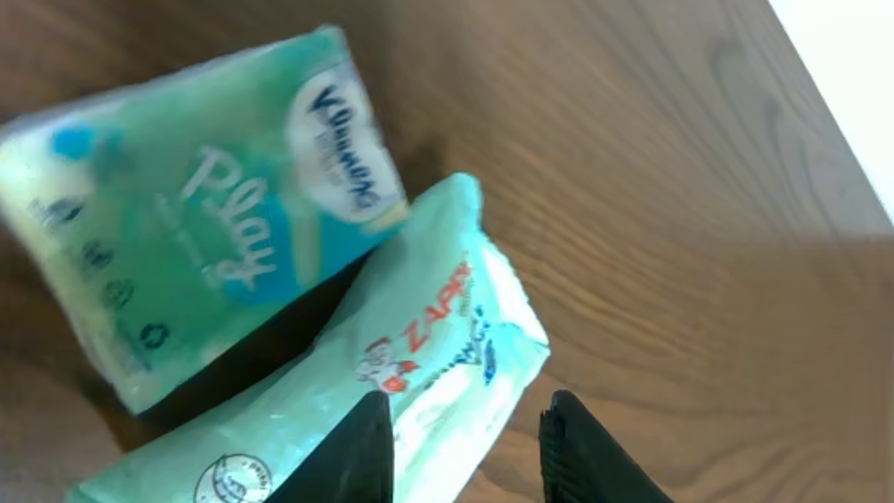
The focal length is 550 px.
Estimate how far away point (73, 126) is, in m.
0.089
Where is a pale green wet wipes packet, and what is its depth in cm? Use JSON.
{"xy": [190, 192], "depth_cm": 10.0}
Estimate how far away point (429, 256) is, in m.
0.139
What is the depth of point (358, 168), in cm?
12.5
